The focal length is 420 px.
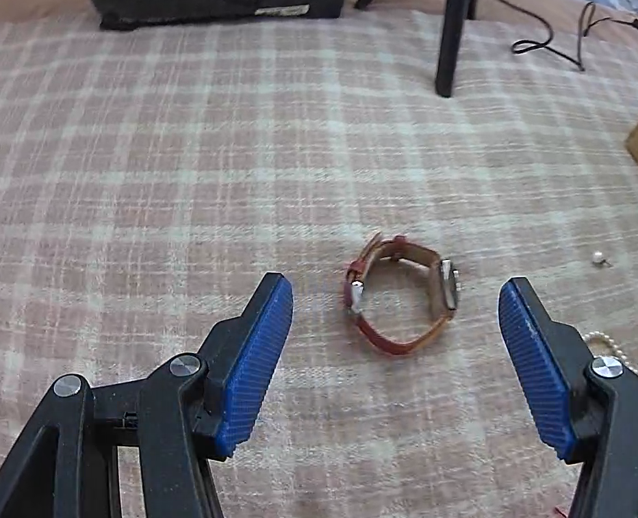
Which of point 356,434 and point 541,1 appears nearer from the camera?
point 356,434

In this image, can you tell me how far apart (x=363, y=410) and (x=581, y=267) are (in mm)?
163

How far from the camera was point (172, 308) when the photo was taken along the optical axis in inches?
8.26

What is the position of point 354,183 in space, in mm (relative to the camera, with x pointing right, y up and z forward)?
(22, 46, 252)

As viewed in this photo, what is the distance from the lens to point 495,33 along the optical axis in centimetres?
34.2

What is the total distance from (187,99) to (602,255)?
304 millimetres

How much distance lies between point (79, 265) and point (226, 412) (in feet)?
0.597

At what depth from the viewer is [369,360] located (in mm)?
206

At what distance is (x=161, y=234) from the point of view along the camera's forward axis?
226 millimetres

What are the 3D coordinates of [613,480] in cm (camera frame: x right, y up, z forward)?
(4.1, -3.7, 4.6)

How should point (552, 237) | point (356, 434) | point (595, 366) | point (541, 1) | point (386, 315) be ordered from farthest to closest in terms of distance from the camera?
point (541, 1) → point (552, 237) → point (386, 315) → point (356, 434) → point (595, 366)

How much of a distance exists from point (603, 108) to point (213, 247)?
0.353m

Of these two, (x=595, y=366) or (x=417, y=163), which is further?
(x=417, y=163)

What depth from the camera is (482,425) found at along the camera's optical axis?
19.0 cm

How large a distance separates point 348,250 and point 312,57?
0.169 meters

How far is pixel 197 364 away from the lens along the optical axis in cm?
8.3

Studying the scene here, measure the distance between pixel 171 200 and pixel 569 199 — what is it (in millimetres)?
262

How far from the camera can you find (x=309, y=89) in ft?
0.937

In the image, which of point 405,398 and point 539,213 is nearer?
point 405,398

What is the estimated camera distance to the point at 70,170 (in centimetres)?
23.9

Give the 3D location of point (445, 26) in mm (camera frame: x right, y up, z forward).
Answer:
(94, 177, 276)

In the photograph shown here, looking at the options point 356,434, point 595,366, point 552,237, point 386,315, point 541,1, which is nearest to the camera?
point 595,366

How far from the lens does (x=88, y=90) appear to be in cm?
27.2
